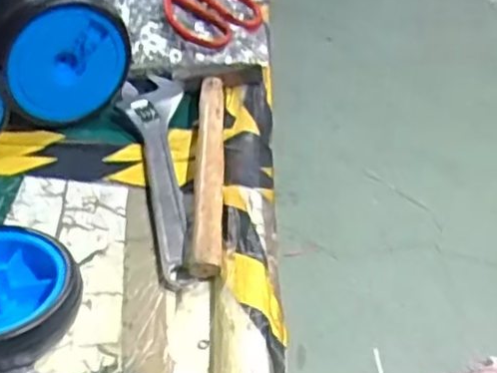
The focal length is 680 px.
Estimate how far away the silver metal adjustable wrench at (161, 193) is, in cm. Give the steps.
Opposite edges: (161, 77), (169, 289)
Real span parallel to the image plane ≈ 20.1 cm
Apparent span = √((169 - 161)² + (289 - 77)²) = 212 px
Depth = focal length × real span / apparent span = 680 × 20.1 / 212 = 64.5 cm
